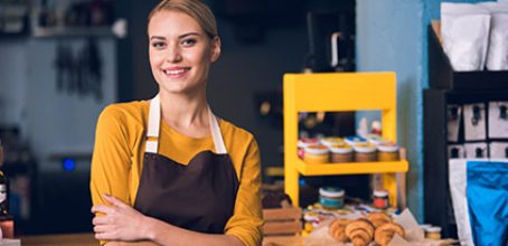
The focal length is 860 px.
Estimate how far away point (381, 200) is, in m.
3.639
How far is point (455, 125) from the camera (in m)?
3.430
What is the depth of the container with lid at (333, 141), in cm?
355.3
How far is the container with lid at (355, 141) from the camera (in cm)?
357.8
